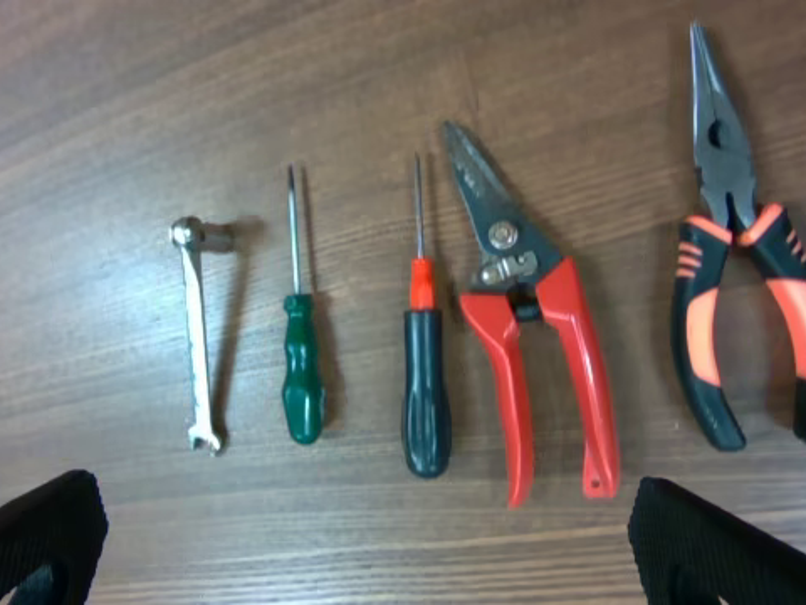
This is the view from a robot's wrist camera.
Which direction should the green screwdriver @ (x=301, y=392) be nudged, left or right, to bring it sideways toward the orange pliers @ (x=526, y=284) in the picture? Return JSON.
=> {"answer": "right"}
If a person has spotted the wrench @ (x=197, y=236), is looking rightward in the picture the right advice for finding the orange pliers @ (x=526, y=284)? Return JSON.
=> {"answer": "yes"}
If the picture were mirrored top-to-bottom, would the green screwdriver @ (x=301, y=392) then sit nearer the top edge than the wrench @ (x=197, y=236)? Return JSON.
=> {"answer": "yes"}
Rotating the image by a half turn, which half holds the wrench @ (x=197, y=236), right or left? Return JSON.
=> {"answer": "right"}
